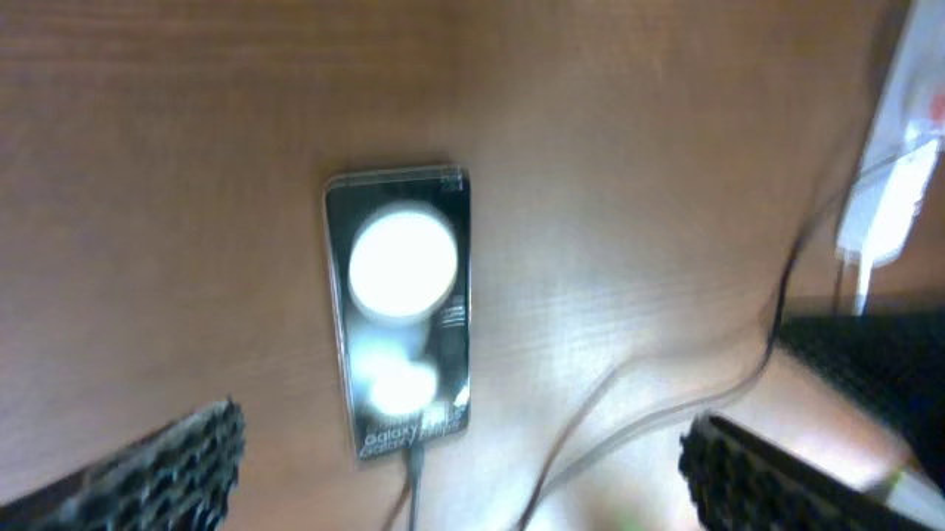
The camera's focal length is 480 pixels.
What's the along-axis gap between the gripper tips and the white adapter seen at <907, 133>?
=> approx. 0.295 metres
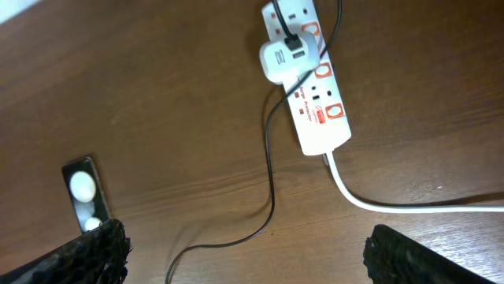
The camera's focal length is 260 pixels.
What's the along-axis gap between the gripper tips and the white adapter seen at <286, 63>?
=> approx. 0.242 metres
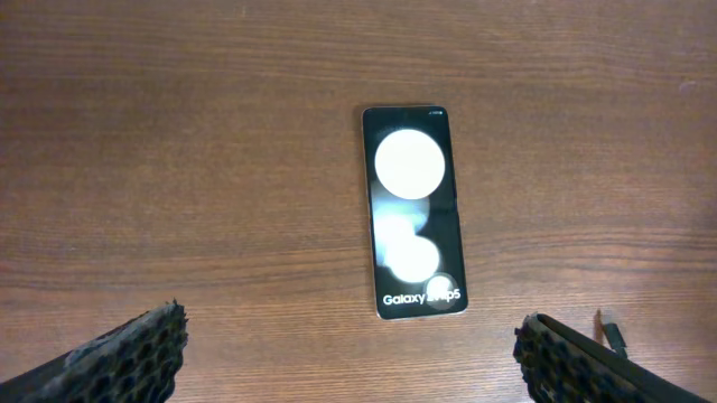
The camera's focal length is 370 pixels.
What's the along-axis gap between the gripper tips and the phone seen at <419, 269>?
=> approx. 0.155 metres
